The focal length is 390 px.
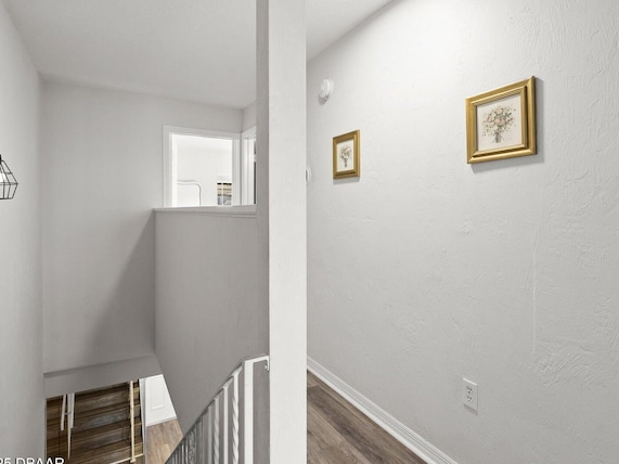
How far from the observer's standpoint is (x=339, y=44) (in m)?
2.59

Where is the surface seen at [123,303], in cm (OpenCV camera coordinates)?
(-181, 69, 383)

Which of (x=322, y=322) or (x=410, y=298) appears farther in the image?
(x=322, y=322)

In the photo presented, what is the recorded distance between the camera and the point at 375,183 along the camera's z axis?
7.50 ft

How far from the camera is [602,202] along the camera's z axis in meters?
1.24

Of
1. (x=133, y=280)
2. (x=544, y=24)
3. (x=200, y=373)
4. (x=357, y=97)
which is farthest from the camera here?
(x=133, y=280)

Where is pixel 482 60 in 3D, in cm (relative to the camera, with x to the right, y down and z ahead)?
(73, -72, 162)

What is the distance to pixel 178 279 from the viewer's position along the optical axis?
2.60m

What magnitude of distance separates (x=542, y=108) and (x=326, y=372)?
214cm

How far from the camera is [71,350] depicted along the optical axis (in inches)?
143

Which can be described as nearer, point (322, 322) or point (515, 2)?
point (515, 2)

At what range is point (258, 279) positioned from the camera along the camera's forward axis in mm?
1046

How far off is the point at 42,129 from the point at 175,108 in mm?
1180

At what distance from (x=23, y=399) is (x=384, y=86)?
2.97m

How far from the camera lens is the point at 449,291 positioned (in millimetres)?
1819

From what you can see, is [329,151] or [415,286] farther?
[329,151]

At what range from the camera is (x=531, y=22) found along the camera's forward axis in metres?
1.43

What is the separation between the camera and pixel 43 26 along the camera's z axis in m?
2.49

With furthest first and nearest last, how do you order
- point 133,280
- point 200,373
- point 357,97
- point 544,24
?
1. point 133,280
2. point 357,97
3. point 200,373
4. point 544,24

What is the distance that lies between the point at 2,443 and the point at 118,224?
2.14 metres

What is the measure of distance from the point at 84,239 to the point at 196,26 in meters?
2.28

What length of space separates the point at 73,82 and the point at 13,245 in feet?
6.13

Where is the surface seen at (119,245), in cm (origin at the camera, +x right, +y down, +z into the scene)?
(-183, 13, 379)
